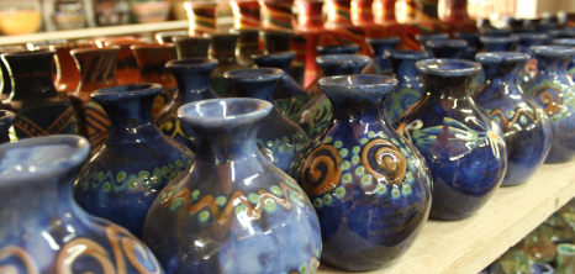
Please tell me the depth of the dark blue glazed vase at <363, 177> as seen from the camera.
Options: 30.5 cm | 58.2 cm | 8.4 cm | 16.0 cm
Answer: 58.2 cm
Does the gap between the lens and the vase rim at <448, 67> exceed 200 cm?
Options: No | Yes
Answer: No
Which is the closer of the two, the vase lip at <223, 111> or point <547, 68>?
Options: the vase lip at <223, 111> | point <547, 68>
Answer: the vase lip at <223, 111>
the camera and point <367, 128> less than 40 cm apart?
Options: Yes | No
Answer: No
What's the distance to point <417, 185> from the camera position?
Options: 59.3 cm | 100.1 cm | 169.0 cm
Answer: 59.3 cm
